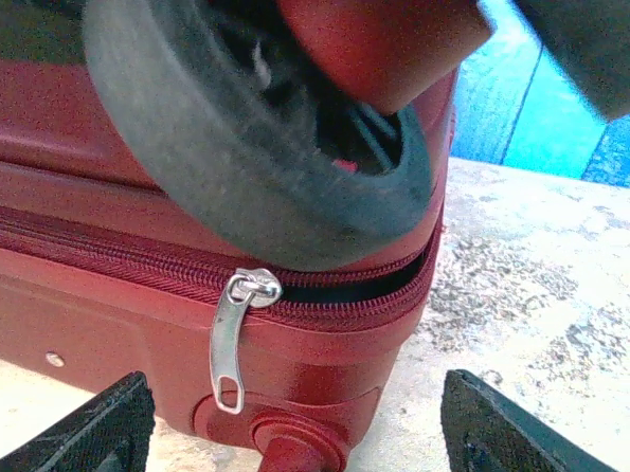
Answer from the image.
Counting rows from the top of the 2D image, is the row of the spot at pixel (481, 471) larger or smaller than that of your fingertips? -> Larger
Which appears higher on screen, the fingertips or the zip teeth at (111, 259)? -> The zip teeth at (111, 259)
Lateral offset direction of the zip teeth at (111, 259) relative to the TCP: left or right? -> Left
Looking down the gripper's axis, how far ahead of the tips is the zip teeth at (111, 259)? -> 4.7 cm
